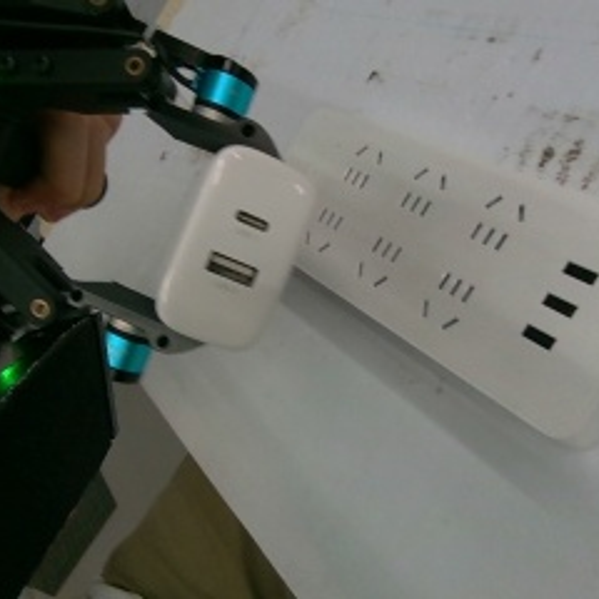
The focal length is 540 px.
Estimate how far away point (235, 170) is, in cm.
12.5
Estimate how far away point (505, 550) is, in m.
0.21
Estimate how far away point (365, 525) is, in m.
0.25
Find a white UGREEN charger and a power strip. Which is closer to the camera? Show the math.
White UGREEN charger: at (225, 275), depth ≈ 12.8 cm
Power strip: at (512, 270), depth ≈ 21.4 cm
Compare the depths: 12.8 < 21.4
Closer to the camera: white UGREEN charger
